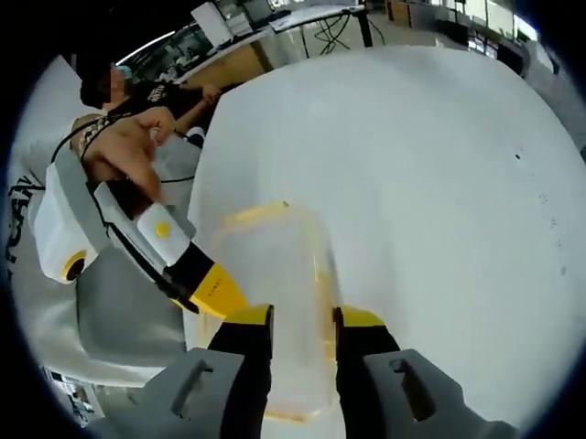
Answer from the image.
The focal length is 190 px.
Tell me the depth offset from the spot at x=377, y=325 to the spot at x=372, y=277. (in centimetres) ~9.8 cm
